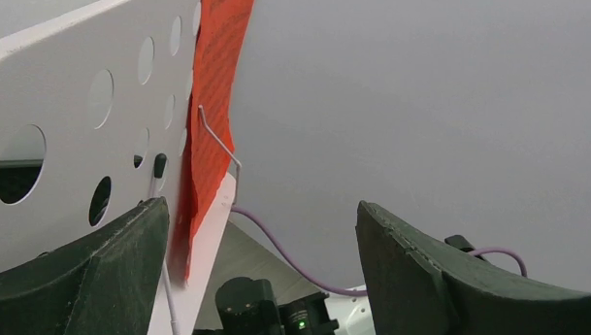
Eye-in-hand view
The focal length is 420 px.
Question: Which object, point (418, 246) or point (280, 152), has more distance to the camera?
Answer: Point (280, 152).

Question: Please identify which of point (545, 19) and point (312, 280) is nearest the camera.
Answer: Point (545, 19).

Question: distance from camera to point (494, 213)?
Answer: 861 millimeters.

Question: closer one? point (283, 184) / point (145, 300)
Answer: Point (145, 300).

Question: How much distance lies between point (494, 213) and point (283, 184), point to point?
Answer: 492 millimeters.

